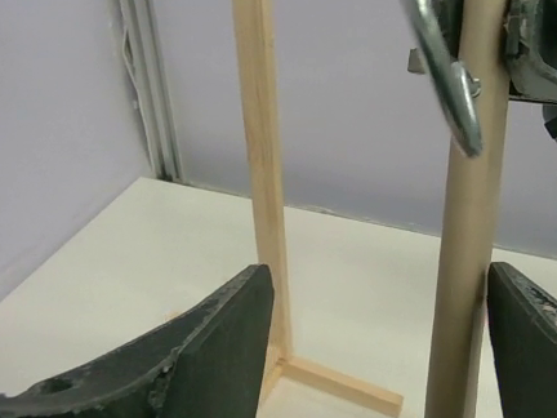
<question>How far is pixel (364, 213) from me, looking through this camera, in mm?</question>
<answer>Roughly 876 mm from the viewpoint.</answer>
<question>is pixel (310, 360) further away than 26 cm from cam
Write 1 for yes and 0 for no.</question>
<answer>1</answer>
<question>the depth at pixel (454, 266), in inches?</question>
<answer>The depth is 5.3 in.</answer>
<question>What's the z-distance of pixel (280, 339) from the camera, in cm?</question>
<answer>I'd estimate 57.1 cm.</answer>
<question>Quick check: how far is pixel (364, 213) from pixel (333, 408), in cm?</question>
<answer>About 37.8 cm apart.</answer>
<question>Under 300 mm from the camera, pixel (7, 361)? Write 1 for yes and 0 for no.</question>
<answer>0</answer>
